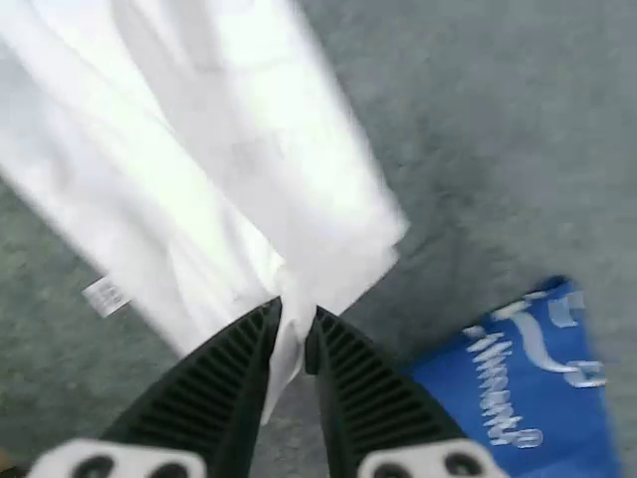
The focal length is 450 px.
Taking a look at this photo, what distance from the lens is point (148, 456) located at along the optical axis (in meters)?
0.071

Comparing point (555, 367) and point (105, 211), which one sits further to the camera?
point (555, 367)

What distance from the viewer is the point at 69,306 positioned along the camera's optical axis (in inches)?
7.64

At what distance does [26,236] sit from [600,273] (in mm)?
324

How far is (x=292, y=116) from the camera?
0.199m

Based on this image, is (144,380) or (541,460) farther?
(541,460)

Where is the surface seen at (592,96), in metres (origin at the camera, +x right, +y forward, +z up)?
(0.158, 0.270, 0.086)

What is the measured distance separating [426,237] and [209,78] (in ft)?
0.450

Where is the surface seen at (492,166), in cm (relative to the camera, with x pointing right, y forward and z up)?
(9.3, 25.4, 4.1)

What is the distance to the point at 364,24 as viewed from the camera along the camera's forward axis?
0.217 m

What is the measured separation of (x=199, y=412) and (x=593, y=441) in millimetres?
300

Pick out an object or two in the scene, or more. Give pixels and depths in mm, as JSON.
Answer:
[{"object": "blue shirt", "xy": [508, 377], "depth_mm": 250}, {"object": "white shirt", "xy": [229, 169], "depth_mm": 191}]

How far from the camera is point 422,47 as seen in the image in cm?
22.9

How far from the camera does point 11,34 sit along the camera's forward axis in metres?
0.162

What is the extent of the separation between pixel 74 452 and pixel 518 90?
0.261 metres

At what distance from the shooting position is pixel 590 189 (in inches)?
11.06

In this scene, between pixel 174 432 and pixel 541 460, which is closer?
pixel 174 432

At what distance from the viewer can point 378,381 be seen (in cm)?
9.9
